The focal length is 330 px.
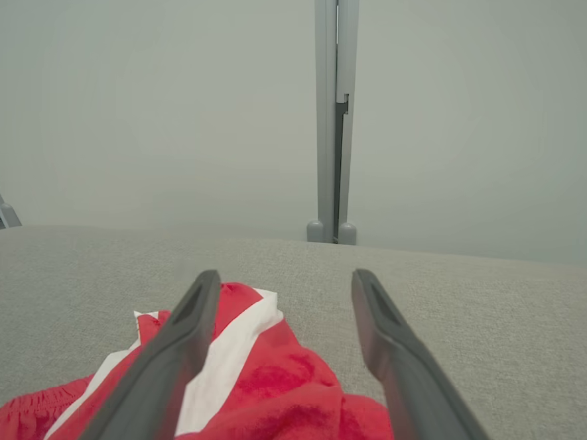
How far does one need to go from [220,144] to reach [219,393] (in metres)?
0.611

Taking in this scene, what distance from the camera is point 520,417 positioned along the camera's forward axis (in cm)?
19.8

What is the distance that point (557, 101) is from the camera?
0.549 metres

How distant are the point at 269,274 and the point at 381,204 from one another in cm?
41.5

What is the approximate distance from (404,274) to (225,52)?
1.737ft

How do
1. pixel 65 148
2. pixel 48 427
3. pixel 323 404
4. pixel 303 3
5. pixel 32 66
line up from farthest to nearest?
pixel 65 148, pixel 32 66, pixel 303 3, pixel 48 427, pixel 323 404

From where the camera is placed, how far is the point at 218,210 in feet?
2.631

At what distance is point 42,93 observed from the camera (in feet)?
2.506

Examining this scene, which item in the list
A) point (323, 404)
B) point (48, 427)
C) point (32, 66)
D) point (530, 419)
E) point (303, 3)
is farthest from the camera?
point (32, 66)

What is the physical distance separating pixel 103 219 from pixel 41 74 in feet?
1.214

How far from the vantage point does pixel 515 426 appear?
0.633 feet

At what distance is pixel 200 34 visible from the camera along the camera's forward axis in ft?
2.077

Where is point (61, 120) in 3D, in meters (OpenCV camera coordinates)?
(-0.565, -0.242, 0.787)

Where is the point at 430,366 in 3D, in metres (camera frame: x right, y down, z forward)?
(0.030, 0.032, 0.069)

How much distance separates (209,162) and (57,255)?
1.300 ft

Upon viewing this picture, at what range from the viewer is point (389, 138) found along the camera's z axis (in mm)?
639

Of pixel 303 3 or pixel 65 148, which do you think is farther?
pixel 65 148

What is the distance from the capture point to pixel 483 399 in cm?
21.0

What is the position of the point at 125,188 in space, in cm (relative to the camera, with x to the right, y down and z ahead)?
(-43.5, -8.1, 83.5)

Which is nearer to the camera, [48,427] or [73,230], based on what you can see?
[48,427]

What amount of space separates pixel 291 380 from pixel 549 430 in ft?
0.529

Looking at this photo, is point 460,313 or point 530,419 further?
point 460,313

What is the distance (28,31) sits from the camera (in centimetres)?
70.1
